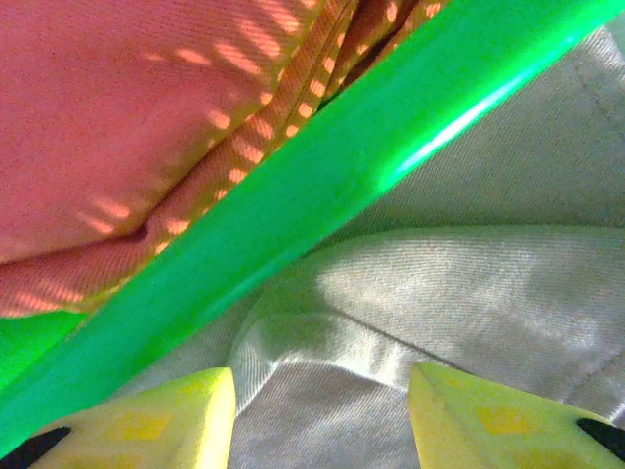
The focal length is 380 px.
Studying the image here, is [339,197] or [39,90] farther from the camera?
[39,90]

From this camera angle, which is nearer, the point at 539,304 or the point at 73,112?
the point at 73,112

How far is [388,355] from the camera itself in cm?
14.6

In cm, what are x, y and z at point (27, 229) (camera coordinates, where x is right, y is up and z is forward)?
(-7.5, 0.2, 9.8)

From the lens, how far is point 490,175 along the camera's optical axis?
0.15 metres

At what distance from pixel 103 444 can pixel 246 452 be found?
14.4 centimetres

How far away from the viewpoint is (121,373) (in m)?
0.09

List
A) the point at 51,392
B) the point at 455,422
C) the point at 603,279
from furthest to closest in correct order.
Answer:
the point at 603,279 > the point at 51,392 > the point at 455,422

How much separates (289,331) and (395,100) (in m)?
0.09

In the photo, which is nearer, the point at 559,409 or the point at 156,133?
the point at 559,409

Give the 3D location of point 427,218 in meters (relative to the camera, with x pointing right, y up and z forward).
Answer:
(0.045, 0.007, 0.151)

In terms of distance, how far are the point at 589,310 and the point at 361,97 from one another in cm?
13.7

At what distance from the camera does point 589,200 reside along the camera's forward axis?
0.14 m

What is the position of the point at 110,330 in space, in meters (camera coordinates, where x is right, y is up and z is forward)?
(-0.046, -0.021, 0.084)

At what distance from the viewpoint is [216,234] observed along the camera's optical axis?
7.9 centimetres

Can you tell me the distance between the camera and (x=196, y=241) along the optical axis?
7.9 centimetres

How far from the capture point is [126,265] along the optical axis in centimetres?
10.0

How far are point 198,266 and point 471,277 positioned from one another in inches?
4.10

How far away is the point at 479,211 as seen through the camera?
15.0 centimetres

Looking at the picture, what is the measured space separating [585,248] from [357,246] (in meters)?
0.09

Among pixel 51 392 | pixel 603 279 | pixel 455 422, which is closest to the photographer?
pixel 455 422

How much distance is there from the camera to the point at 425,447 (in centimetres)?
8.4

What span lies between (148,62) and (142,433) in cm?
8.6
